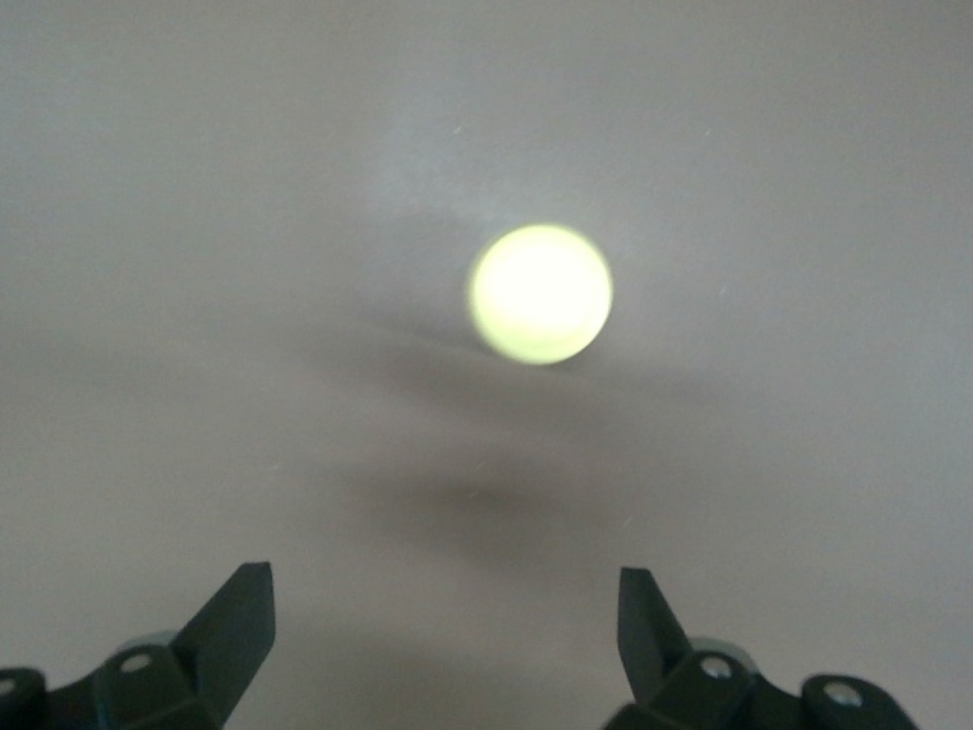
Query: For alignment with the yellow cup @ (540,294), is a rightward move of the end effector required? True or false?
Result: true
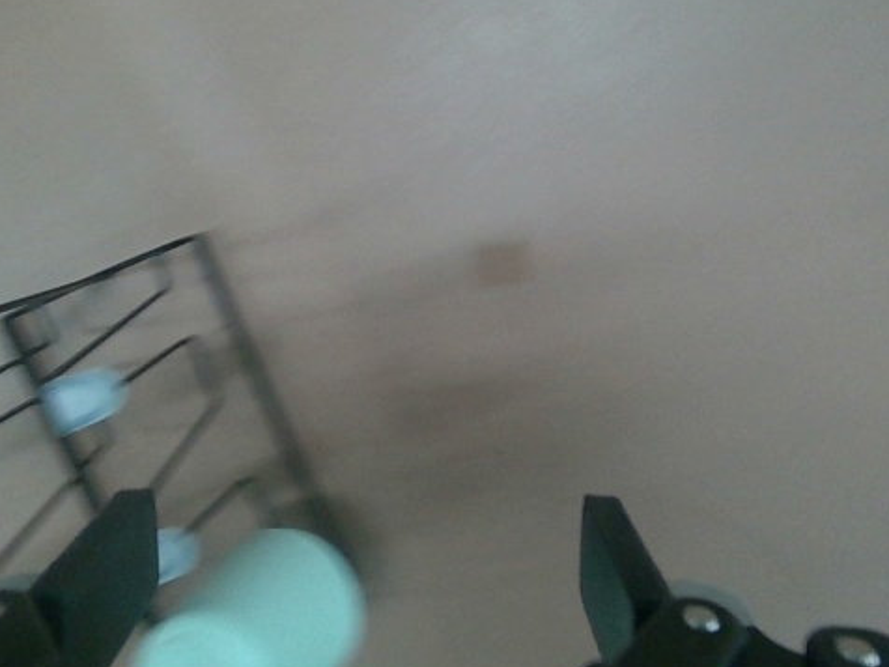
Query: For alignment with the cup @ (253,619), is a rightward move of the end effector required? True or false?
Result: false
